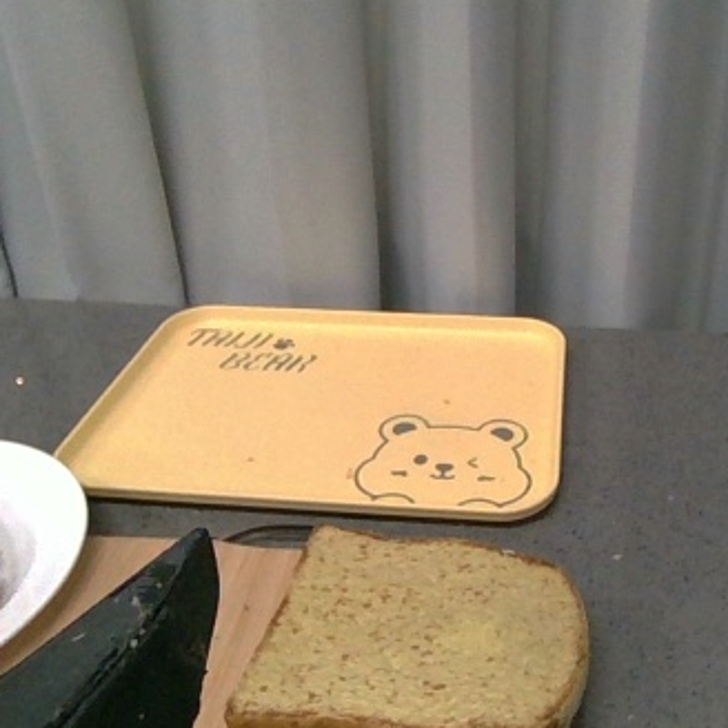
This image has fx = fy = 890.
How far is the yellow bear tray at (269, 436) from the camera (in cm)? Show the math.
Physical size ~ 31.6 cm
Edges: (98, 401), (562, 422)
Size in pixels = sqrt((562 - 98)**2 + (422 - 401)**2) = 464 px
Depth = focal length * physical size / size in pixels = 890 * 31.6 / 464 = 60.6 cm
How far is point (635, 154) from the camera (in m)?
0.640
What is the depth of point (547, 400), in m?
0.615
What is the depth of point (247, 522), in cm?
51.0
